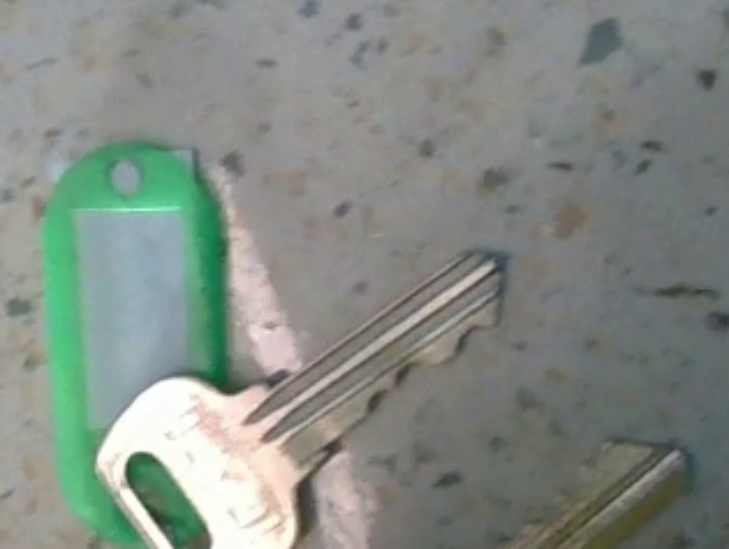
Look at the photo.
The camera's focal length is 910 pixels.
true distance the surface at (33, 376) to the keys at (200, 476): 2.8 centimetres
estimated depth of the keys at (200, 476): 10.2 centimetres
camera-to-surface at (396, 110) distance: 9.6 centimetres
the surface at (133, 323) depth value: 10.7 centimetres
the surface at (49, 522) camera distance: 11.5 centimetres
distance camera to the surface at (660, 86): 8.8 centimetres
